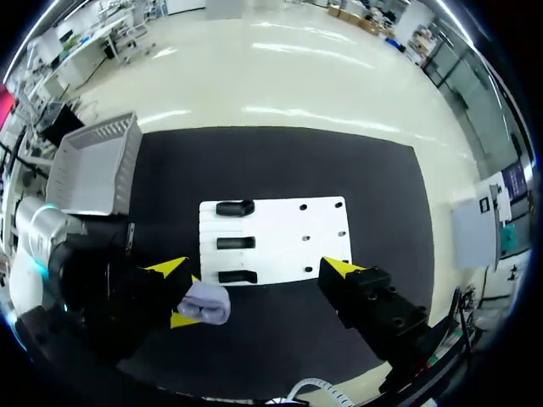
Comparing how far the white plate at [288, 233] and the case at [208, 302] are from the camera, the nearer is the case.
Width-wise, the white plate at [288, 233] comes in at 15.9 cm.
